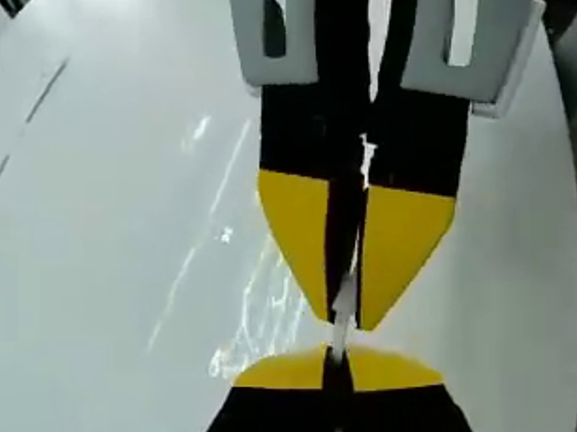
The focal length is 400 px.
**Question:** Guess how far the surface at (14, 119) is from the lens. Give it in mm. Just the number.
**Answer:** 469

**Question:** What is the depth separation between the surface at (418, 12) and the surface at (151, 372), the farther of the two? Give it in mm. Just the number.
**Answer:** 146

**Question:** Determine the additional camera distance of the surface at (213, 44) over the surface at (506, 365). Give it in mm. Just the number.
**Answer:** 200

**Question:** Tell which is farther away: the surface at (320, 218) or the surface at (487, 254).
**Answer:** surface at (487, 254)

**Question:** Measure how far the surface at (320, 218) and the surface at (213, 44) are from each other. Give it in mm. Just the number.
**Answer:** 313

